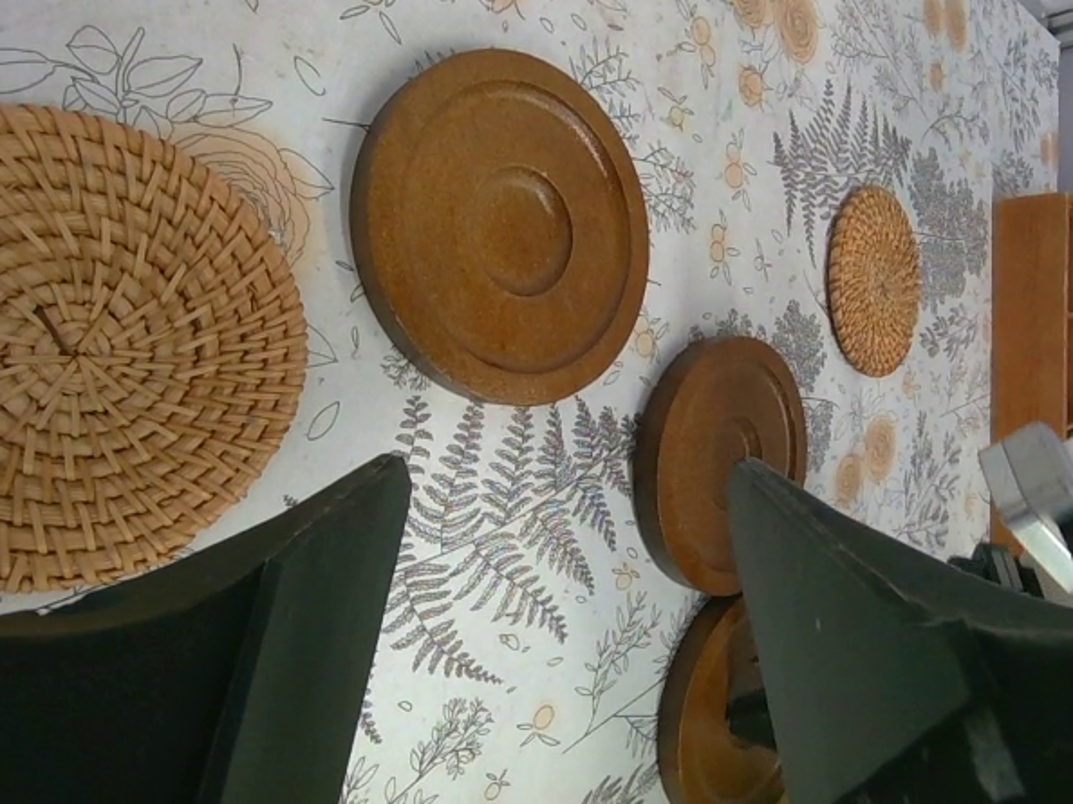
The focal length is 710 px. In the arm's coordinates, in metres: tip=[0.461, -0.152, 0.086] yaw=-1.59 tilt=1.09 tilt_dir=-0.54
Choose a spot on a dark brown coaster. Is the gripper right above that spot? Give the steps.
Dark brown coaster: at (709, 766)
Spot straight below the gripper: (393, 446)
Error right in the picture: about 0.142 m
Error up in the picture: about -0.144 m
Picture right, in the arm's axes = (cos(yaw), sin(yaw)) = (cos(-1.59), sin(-1.59)) = (-0.019, -1.000)
Picture up, in the arm's axes = (-sin(yaw), cos(yaw)) = (1.000, -0.019)
Move = error right * picture right + error up * picture up = 0.142 * (-0.019, -1.000) + (-0.144) * (1.000, -0.019) = (-0.147, -0.139) m
Goal = tip + move = (0.461, -0.152) + (-0.147, -0.139) = (0.314, -0.291) m
Length of the move = sqrt((-0.147)^2 + (-0.139)^2) = 0.202 m
Lined up (within 0.02 m)? 0.202 >= 0.02, so no
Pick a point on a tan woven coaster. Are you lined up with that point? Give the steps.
Tan woven coaster: at (873, 262)
Spot straight below the gripper: (393, 446)
Error right in the picture: about 0.283 m
Error up in the picture: about 0.084 m
Picture right, in the arm's axes = (cos(yaw), sin(yaw)) = (cos(-1.59), sin(-1.59)) = (-0.019, -1.000)
Picture up, in the arm's axes = (-sin(yaw), cos(yaw)) = (1.000, -0.019)
Move = error right * picture right + error up * picture up = 0.283 * (-0.019, -1.000) + 0.084 * (1.000, -0.019) = (0.079, -0.285) m
Goal = tip + move = (0.461, -0.152) + (0.079, -0.285) = (0.540, -0.437) m
Length of the move = sqrt(0.079^2 + (-0.285)^2) = 0.296 m
Lined up (within 0.02 m)? 0.296 >= 0.02, so no
